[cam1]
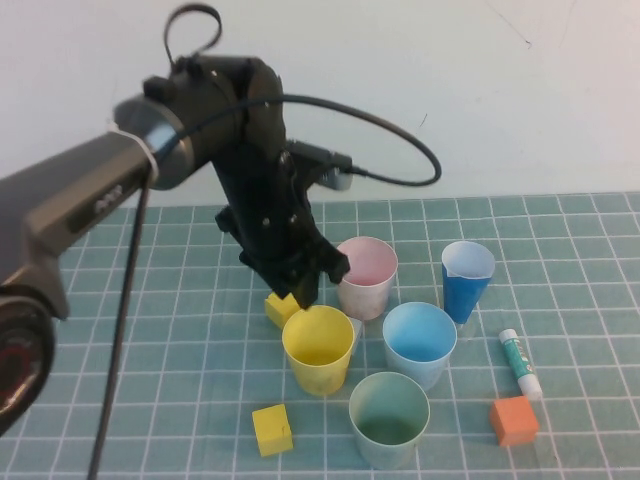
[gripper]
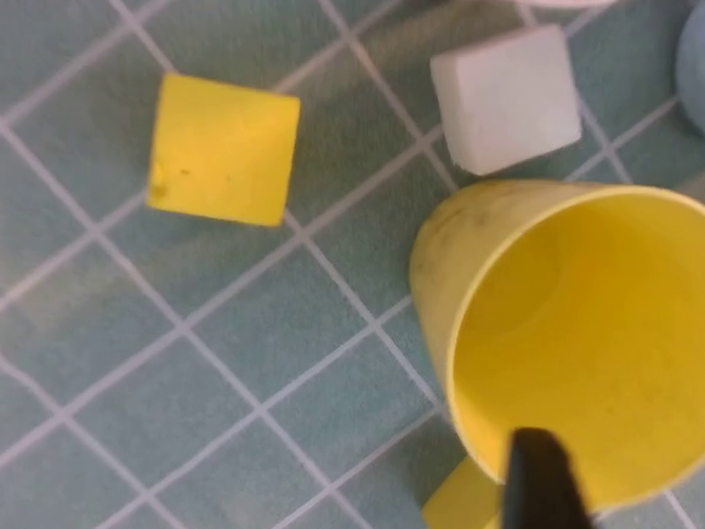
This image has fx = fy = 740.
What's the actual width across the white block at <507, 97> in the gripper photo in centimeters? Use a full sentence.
The real-world width of the white block at <507, 97> in the gripper photo is close to 4.1 cm.
